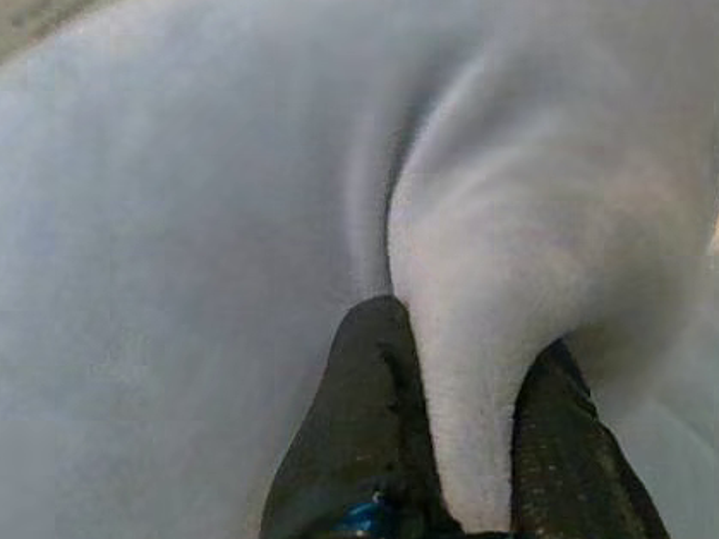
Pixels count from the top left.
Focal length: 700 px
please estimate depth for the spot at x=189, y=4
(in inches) 5.2
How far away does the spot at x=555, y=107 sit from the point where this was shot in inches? 4.4
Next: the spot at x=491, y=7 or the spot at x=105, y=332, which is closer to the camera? spot at x=105, y=332
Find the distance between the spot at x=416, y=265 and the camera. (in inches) 3.5
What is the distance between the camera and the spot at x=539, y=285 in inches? 3.1
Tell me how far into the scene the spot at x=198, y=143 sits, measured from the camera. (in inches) 4.6
